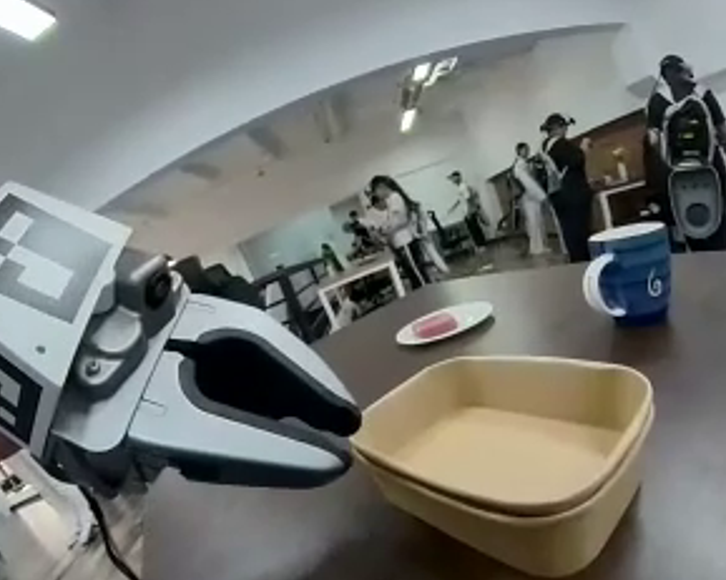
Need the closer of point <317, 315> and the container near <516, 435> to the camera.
The container near <516, 435> is closer.
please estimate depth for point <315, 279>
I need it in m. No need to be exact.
4.31 meters from the camera.
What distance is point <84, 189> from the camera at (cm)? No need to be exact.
The camera is 275 centimeters from point <84, 189>.
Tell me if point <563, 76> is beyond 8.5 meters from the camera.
no
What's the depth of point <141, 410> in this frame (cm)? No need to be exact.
Roughly 15 centimeters.
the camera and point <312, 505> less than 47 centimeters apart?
yes
